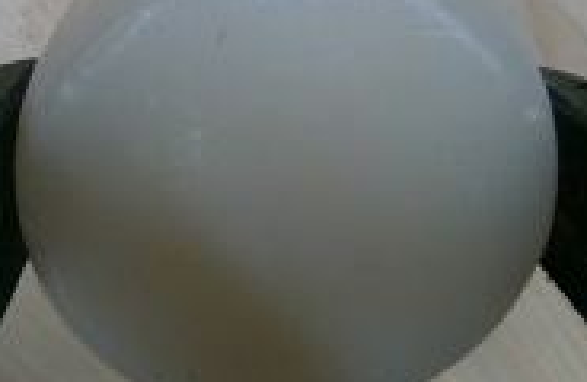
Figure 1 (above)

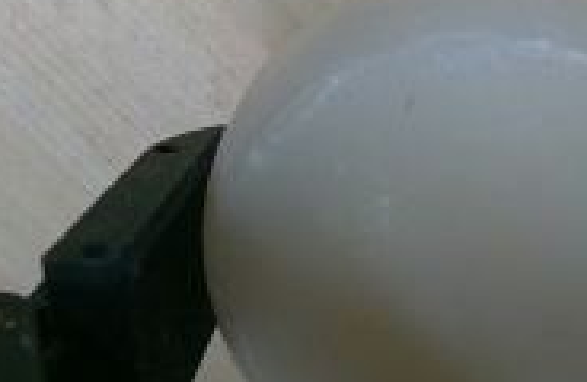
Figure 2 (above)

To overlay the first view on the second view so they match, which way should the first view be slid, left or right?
right
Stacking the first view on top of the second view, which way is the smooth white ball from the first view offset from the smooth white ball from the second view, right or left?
left
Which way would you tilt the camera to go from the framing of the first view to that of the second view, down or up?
up
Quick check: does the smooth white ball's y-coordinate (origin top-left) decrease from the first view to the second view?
no
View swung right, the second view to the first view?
yes
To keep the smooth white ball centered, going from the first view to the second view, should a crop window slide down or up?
down
